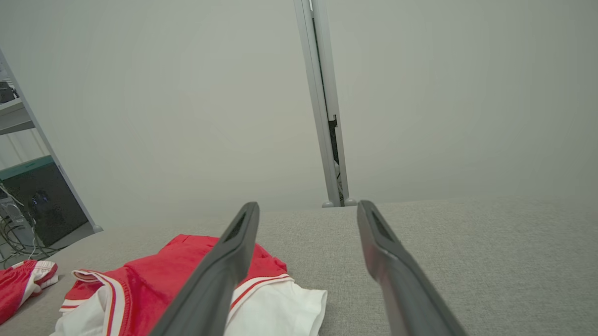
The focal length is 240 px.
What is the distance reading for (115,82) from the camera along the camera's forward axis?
2.509ft

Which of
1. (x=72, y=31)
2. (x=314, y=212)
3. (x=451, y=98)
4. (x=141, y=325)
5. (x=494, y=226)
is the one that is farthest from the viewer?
(x=72, y=31)

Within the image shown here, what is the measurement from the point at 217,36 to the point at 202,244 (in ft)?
1.887

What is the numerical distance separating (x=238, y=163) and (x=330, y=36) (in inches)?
17.38

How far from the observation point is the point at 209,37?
0.676m

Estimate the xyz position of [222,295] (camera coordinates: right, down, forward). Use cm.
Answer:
(-2.2, 3.7, 6.9)

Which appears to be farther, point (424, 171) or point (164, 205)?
point (164, 205)

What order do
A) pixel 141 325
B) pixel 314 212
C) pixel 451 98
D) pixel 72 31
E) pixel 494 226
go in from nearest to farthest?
pixel 141 325
pixel 494 226
pixel 314 212
pixel 451 98
pixel 72 31

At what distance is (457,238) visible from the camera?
0.309m

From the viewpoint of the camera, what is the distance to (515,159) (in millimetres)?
625

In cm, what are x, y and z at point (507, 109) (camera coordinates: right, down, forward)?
(51.9, -14.7, 59.3)

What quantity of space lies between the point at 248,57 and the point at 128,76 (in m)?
0.381

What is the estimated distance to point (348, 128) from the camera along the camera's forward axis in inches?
27.32

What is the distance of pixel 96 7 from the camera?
27.35 inches

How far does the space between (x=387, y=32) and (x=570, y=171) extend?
60.9 centimetres

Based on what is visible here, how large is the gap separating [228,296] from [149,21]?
84.5 centimetres

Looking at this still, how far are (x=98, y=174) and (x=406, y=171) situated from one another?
3.495 ft

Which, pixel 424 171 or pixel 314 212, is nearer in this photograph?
pixel 314 212

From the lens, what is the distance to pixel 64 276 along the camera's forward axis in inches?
16.02

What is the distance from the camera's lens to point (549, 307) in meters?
0.197

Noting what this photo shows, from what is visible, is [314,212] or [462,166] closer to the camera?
[314,212]

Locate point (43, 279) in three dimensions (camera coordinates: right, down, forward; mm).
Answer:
(-418, 182, 378)

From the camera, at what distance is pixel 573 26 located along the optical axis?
509mm
